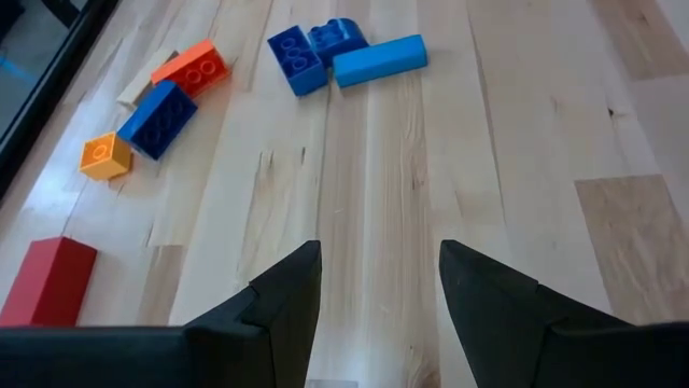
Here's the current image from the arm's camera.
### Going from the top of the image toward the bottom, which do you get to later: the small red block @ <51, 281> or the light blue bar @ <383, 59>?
The small red block

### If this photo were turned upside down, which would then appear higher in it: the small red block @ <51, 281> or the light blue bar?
The small red block

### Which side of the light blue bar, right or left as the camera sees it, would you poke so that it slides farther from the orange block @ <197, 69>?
Left

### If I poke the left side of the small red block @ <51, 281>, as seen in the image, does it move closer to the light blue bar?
Yes

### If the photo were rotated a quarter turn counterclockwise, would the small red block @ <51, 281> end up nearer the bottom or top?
Bottom

